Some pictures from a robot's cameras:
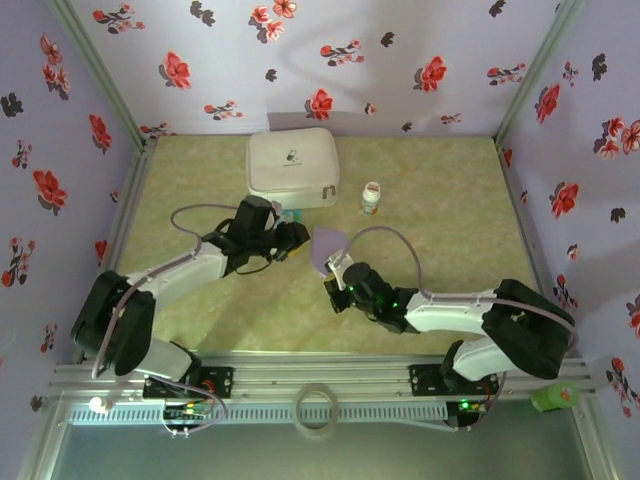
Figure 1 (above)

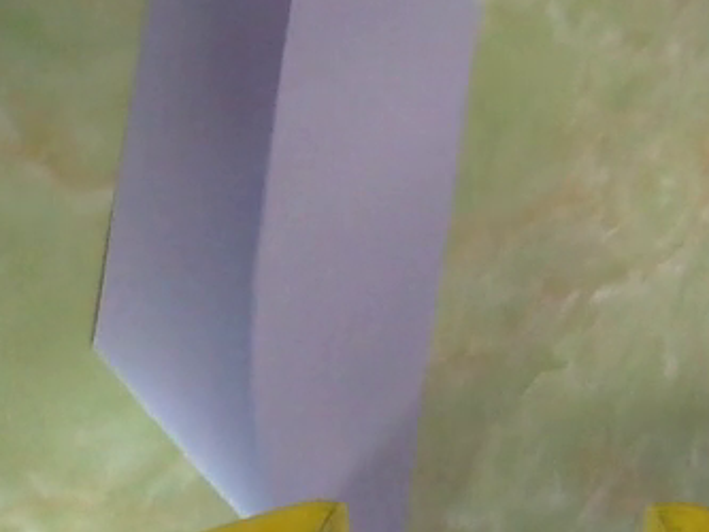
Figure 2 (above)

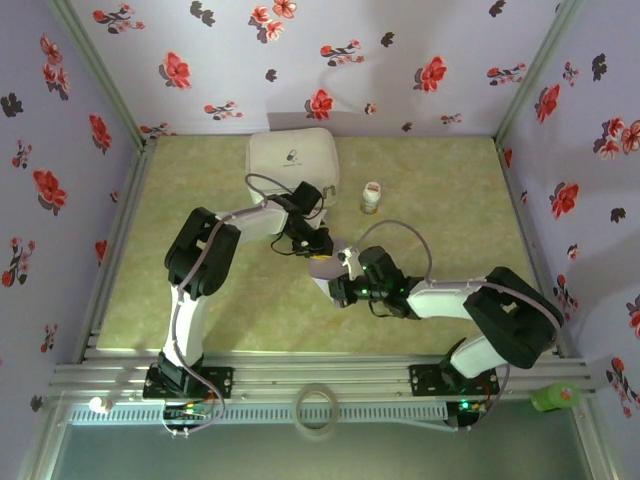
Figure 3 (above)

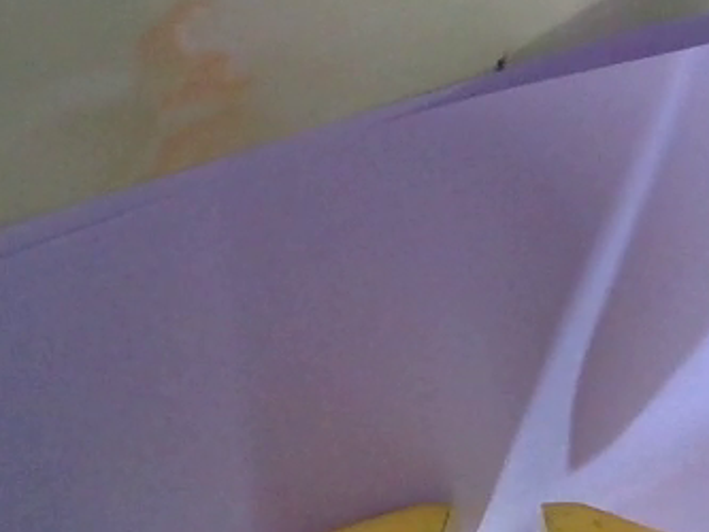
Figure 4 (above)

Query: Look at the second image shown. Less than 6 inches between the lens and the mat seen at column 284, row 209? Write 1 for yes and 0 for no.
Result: 0
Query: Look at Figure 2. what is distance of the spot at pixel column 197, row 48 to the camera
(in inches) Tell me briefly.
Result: Roughly 7.4 inches from the viewpoint.
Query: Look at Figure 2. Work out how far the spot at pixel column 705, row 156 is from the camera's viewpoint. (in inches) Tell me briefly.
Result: Roughly 13.8 inches.
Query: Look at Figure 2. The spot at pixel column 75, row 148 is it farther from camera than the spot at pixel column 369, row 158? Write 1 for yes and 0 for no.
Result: 0
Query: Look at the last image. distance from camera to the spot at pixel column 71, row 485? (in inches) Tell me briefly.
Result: Close to 2.9 inches.
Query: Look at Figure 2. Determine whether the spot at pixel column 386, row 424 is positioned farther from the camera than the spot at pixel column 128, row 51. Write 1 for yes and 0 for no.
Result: 1
